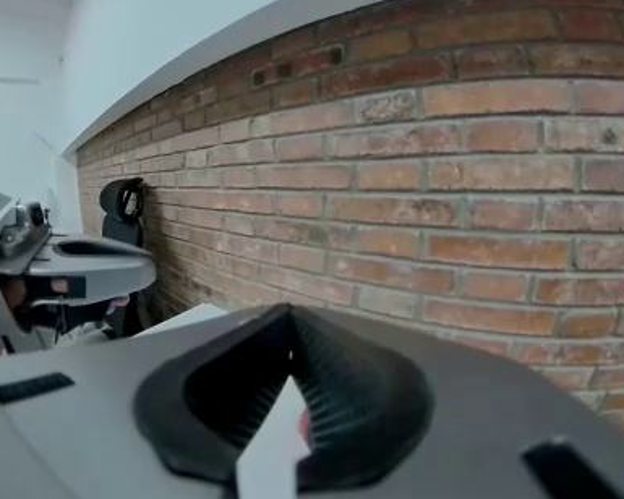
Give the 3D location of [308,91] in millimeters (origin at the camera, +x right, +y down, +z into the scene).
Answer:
(-4, -299, 402)

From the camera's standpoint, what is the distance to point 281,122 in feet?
1.49

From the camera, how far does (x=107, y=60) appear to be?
56.0 cm

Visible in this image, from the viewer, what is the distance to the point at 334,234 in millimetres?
469

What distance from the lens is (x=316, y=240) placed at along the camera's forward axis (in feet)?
1.62

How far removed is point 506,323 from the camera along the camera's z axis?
0.36 meters

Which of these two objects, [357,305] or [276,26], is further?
[357,305]

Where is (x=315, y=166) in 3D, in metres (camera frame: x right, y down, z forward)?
(0.007, -0.158, 0.446)

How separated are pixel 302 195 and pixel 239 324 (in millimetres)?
411

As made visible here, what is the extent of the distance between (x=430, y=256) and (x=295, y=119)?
1.173ft

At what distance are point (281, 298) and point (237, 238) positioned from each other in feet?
0.61

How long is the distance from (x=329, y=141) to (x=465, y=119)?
23.4 cm

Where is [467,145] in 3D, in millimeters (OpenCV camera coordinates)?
(237, -146, 311)

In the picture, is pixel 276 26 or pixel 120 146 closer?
pixel 276 26

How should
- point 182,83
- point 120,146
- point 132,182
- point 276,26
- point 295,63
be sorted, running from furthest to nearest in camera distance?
point 120,146 > point 132,182 > point 182,83 > point 295,63 > point 276,26

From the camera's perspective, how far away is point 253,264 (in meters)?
0.60

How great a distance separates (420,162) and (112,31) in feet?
3.71

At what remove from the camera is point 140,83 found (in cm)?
46.8

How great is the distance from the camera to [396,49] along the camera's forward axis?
0.997 ft

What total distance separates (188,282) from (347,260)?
0.59 meters

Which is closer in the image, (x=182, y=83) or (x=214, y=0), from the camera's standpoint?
(x=214, y=0)

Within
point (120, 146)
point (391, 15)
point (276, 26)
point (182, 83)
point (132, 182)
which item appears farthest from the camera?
point (120, 146)

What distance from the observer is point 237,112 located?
1.640 feet
